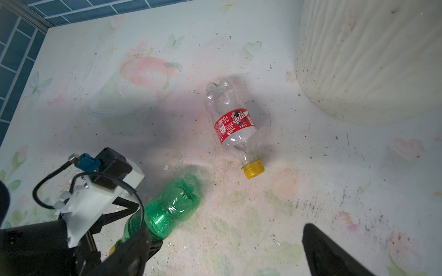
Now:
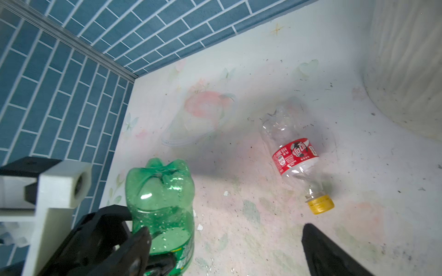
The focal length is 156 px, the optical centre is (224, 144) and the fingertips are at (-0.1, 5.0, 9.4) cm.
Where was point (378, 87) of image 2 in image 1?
[304, 69]
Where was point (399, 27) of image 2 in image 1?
[319, 7]
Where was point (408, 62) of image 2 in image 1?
[323, 42]
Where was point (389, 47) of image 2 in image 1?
[312, 26]
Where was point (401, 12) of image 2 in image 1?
out of view
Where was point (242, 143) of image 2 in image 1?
[187, 115]
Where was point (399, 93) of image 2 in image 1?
[316, 73]
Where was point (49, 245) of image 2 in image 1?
out of view
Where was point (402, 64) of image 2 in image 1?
[319, 43]
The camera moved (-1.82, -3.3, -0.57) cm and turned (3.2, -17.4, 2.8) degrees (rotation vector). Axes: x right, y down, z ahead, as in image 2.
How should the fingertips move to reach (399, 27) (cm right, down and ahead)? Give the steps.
Same point in image 1: (319, 7)
Lens distortion: small
With the camera's turn undone = (319, 7) rotated by (-3.2, 17.4, -2.8) degrees = (384, -19)
Parallax in y = -19 - 27 = -46 px
Pixels from centre = -19 - 144 = -163 px
Depth = (focal length * move down - pixels from centre * move ahead) / parallax = (156 * (-3.3) - (-163) * (-0.57)) / (-46) = (-514.8 - 92.91) / (-46) = -607.71 / (-46) = 13.2 cm
Right of the camera: about 14.8 cm
Down from the camera: about -9.3 cm
Offset = (right, down, depth) - fingertips = (14.8, -9.3, 13.2) - (-0.1, 5.0, 9.4) = (14.9, -14.3, 3.8) cm
Is that point where the fingertips would close? no
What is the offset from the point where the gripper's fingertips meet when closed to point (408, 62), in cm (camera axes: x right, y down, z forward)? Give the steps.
Same point in image 1: (323, 42)
Lens distortion: small
With the camera's turn undone = (323, 42) rotated by (-3.2, 17.4, -2.8) degrees = (394, 20)
Parallax in y = 20 - 62 = -42 px
Pixels from centre = 20 - 144 = -124 px
Depth = (focal length * move down - pixels from centre * move ahead) / parallax = (156 * (-3.3) - (-124) * (-0.57)) / (-42) = (-514.8 - 70.68) / (-42) = -585.48 / (-42) = 13.9 cm
Right of the camera: about 16.4 cm
Down from the camera: about -7.0 cm
Offset = (right, down, depth) - fingertips = (16.4, -7.0, 13.9) - (-0.1, 5.0, 9.4) = (16.5, -12.0, 4.5) cm
Is that point where the fingertips would close? no
